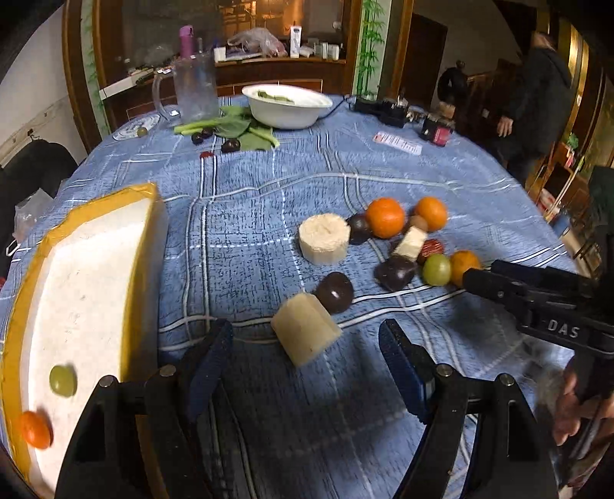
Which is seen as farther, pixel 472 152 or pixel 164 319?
pixel 472 152

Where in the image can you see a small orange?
[35, 429]

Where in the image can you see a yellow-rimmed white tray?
[83, 269]

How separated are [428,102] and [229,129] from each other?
4.376 meters

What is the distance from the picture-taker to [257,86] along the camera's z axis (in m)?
0.336

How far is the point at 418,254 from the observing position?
179 mm

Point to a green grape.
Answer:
(62, 380)

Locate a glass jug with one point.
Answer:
(191,90)

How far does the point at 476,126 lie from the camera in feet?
6.848

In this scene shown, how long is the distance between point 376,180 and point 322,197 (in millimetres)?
78

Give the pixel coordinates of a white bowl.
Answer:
[288,104]

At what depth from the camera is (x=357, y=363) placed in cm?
13.6

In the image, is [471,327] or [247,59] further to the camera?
[247,59]

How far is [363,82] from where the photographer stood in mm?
984

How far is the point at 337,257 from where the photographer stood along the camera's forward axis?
6.96 inches

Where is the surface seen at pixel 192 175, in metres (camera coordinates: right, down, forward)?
(-0.133, -0.097, 0.241)

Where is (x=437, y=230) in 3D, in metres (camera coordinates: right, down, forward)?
(0.135, -0.029, 0.214)

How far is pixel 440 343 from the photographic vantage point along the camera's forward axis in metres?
0.140

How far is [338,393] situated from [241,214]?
15.8 centimetres

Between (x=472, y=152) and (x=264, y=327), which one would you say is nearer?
(x=264, y=327)

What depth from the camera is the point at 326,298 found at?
5.77 inches

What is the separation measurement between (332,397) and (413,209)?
202mm
